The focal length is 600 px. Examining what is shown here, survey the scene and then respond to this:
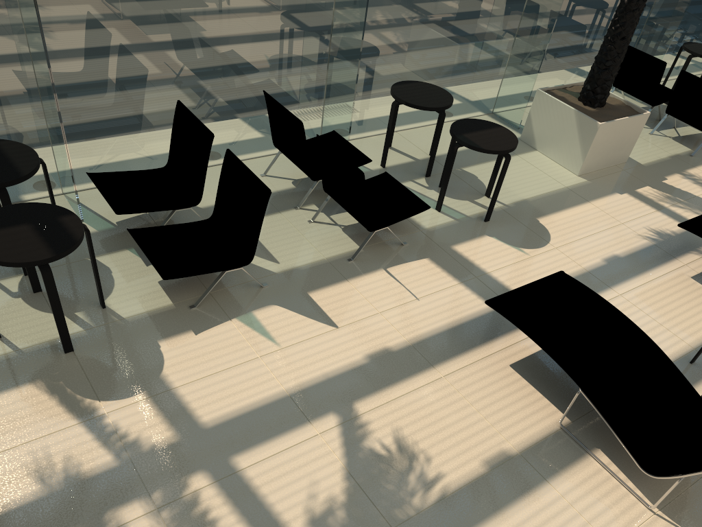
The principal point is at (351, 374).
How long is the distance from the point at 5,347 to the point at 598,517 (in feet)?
13.7

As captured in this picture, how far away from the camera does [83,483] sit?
354cm

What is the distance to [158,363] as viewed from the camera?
4268 mm

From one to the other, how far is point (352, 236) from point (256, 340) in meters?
1.72

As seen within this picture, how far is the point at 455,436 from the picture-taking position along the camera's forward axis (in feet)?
13.7

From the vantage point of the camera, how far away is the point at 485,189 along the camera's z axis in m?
6.71

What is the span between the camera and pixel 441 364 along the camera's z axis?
4.66m

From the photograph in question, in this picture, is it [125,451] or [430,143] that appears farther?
[430,143]

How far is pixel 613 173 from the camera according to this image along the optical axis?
7.44 meters

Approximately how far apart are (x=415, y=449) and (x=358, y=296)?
1622 millimetres

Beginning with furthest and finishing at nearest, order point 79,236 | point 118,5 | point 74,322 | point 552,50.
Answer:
point 552,50, point 118,5, point 74,322, point 79,236

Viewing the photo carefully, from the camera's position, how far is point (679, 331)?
212 inches

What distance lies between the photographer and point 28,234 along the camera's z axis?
3845mm

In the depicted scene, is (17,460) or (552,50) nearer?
(17,460)

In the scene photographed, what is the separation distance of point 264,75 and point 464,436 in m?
4.14

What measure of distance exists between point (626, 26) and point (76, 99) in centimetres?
580

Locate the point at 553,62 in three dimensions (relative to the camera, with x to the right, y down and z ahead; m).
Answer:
(2.81, -4.32, 8.28)

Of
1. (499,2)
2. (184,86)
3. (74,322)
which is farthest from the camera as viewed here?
(499,2)

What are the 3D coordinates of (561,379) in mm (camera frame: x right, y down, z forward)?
(1662, 39, 4728)

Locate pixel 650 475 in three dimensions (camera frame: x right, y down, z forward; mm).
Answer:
(1938, 654, 3872)

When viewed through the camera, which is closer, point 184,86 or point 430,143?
point 184,86

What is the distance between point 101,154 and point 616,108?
5.92m

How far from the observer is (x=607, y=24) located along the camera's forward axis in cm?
841
